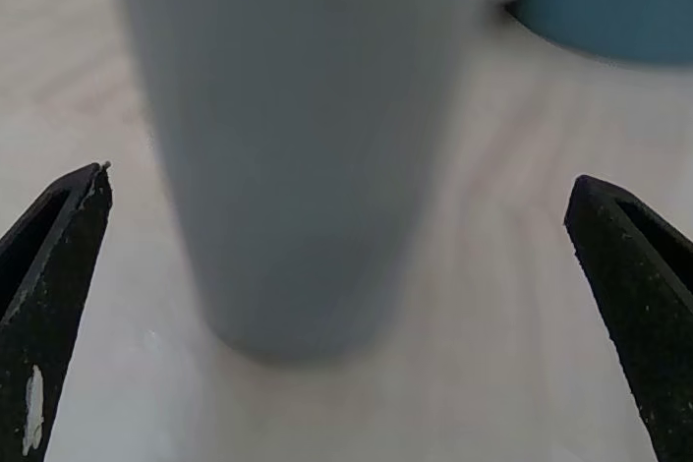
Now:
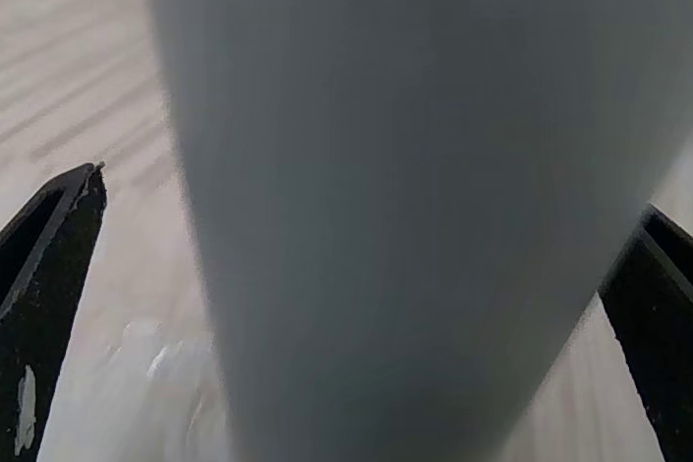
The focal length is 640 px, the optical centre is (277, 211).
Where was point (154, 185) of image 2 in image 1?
[126, 122]
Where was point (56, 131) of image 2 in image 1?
[41, 79]
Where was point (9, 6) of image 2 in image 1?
out of view
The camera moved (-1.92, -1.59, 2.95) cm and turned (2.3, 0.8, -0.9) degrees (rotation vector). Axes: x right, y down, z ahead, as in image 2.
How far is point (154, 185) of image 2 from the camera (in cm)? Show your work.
Same point in image 1: (126, 122)
Lens distortion: small
Corrected for the turn = (126, 122) rotated by (-2.3, -0.8, 0.9) degrees = (119, 145)
Disparity in y = 145 - 185 = -40 px
Pixels from centre = 145 - 211 = -66 px
Depth = (focal length * move down - pixels from centre * move ahead) / disparity = (640 * (-1.59) - (-66) * 2.95) / (-40) = (-1017.6 - (-194.7)) / (-40) = -822.9 / (-40) = 20.6 cm
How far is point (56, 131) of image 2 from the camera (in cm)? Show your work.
Same point in image 1: (41, 79)
Lens distortion: small
Corrected for the turn = (41, 79) rotated by (-2.3, -0.8, 0.9) degrees = (35, 101)
Disparity in y = 101 - 131 = -30 px
Pixels from centre = 101 - 211 = -110 px
Depth = (focal length * move down - pixels from centre * move ahead) / disparity = (640 * (-1.59) - (-110) * 2.95) / (-30) = (-1017.6 - (-324.5)) / (-30) = -693.1 / (-30) = 23.1 cm
